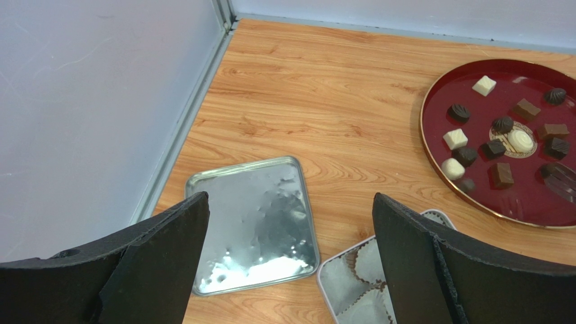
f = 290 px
Would reaching the round dark-red plate located at (533,196) require the gripper fingertips to move farther than 10 inches in a straight line? Reply YES or NO. YES.
To narrow the gripper's gap from the flat silver tin lid located at (254,223), is a move to the left or to the right needed? Left.
